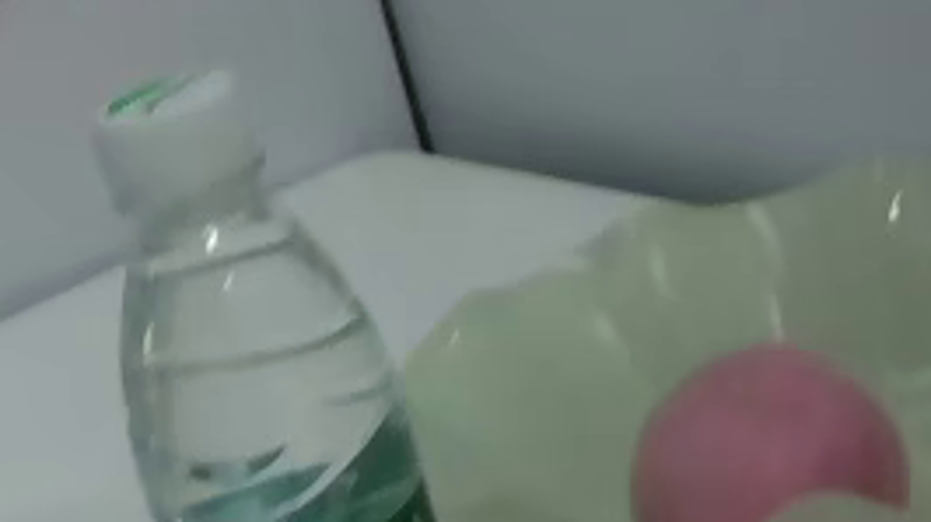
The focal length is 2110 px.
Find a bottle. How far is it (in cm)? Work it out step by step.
Position in the image: (274, 450)
Endpoints: (152, 506), (411, 434)
Size in the image = √((411 - 152)² + (506 - 434)²) = 269 px
Real size ≈ 5.7 cm
Depth = focal length · real size / size in the image = 2110 · 5.7 / 269 = 44.7 cm
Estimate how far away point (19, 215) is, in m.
0.912
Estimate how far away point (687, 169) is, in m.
0.826
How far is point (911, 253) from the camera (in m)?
0.612
